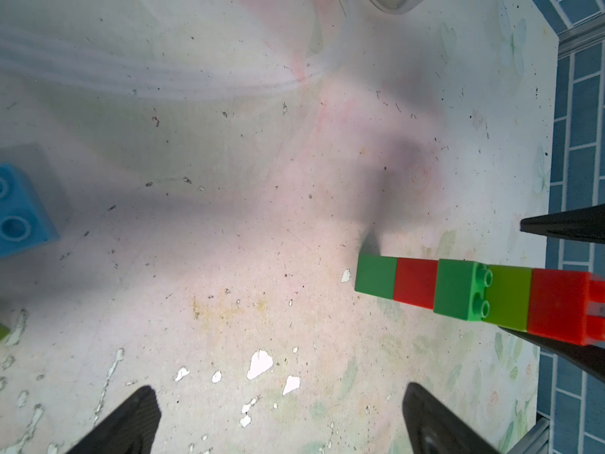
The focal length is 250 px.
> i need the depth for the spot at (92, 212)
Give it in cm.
12.1 cm
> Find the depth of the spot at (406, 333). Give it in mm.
275 mm
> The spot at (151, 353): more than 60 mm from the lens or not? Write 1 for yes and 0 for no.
1
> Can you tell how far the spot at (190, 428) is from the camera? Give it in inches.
5.8 in
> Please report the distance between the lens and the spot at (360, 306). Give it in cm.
23.4 cm
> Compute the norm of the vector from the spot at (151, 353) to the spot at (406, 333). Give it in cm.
24.3 cm
